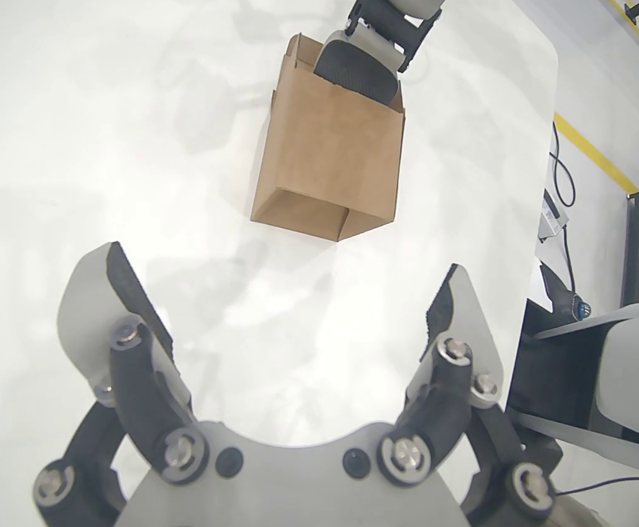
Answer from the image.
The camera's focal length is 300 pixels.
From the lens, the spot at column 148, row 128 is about 20.9 centimeters away.
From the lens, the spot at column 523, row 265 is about 37.1 centimeters away.
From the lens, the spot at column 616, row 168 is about 159.0 centimeters away.
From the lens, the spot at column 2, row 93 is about 16.8 centimeters away.
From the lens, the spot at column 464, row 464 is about 29.4 centimeters away.
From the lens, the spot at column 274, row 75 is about 25.7 centimeters away.
